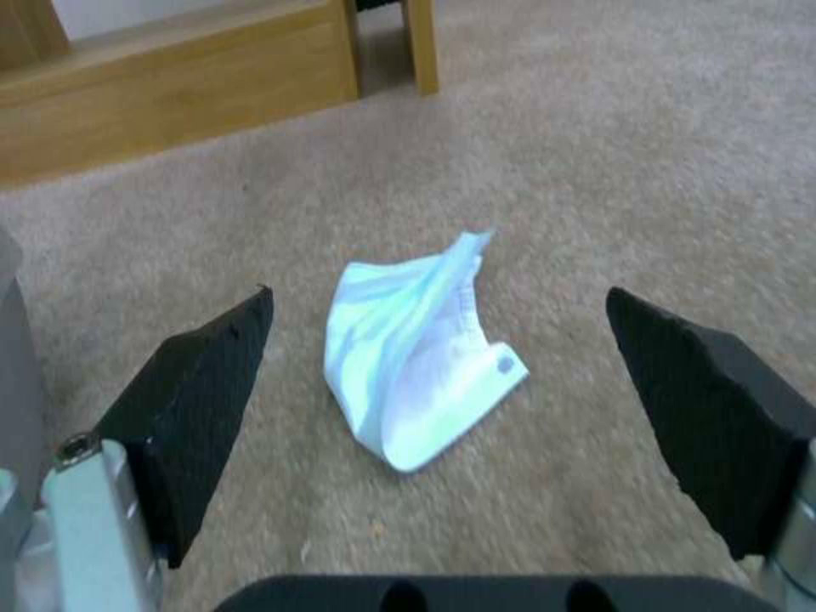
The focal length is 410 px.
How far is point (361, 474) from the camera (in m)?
0.18
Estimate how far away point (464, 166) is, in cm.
36.7
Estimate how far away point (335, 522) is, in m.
0.17
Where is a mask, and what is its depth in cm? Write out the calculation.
Pixel: (417, 348)
Opposite edges: (325, 380), (487, 339)
Size in the image = √((487 − 325)² + (380 − 339)²) = 167 px
Actual size ≈ 8.5 cm
Depth = focal length × actual size ÷ size in the image = 410 × 8.5 ÷ 167 = 20.9 cm
